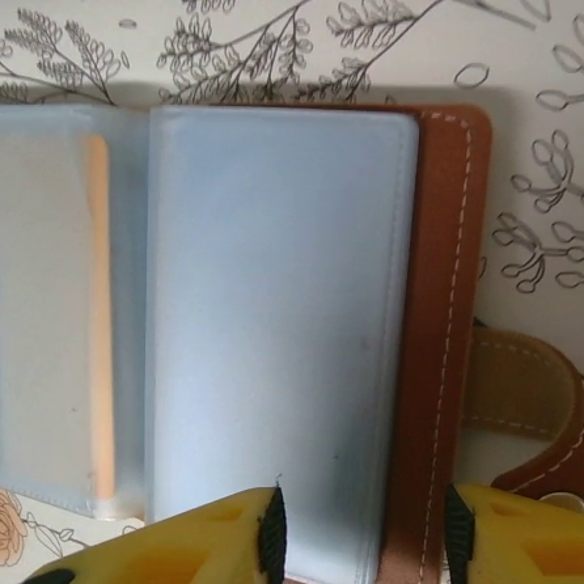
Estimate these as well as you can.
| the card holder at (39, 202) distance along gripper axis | 51 mm |
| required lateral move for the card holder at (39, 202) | Left |
